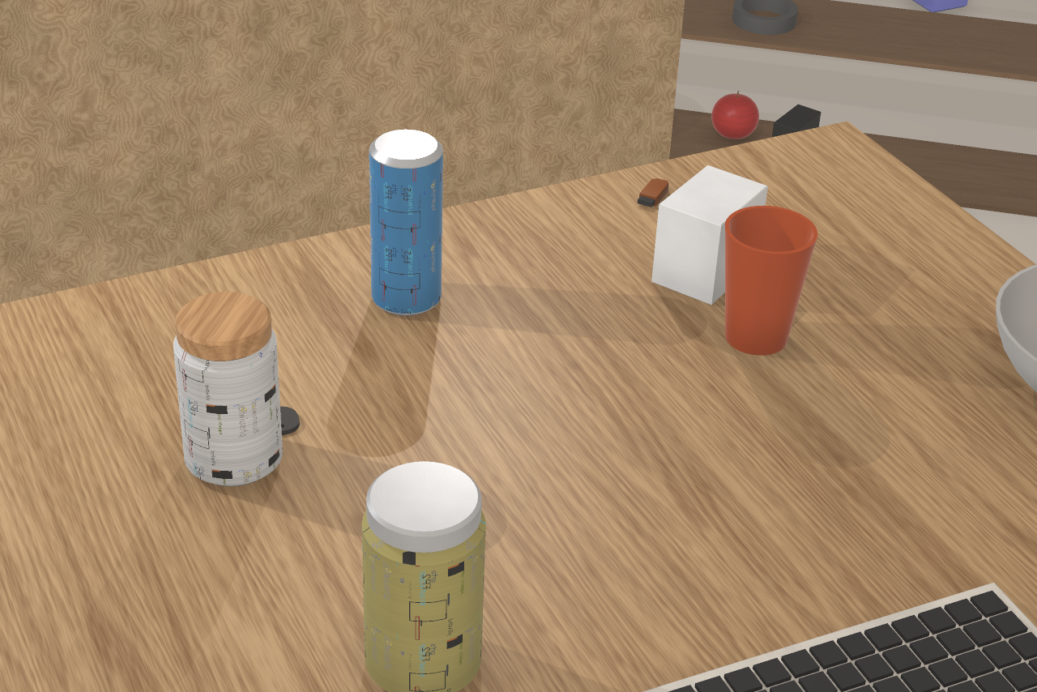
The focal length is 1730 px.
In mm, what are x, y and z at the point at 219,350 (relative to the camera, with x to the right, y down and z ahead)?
(-184, 3, 1067)

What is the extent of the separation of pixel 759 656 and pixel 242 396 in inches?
14.03

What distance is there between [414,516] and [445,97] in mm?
901

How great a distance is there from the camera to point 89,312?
1292 millimetres

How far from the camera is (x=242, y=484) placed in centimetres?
113.4

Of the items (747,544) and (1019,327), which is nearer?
(747,544)

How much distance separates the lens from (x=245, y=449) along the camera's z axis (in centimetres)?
111.2

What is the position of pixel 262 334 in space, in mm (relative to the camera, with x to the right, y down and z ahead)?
(-160, -7, 1079)

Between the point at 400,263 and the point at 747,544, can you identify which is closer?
the point at 747,544

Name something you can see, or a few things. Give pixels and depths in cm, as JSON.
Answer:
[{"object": "jar", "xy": [423, 578], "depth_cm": 92.6}, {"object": "can", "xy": [406, 221], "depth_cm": 125.0}]

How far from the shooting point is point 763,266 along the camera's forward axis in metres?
1.223

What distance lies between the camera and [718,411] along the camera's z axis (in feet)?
4.003

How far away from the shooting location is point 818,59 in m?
3.102

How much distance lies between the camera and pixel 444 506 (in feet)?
3.051

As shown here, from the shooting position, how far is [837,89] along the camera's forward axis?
9.868 ft

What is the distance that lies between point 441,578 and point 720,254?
0.467 meters

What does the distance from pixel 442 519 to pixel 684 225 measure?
458mm

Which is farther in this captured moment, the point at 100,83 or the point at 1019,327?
the point at 100,83
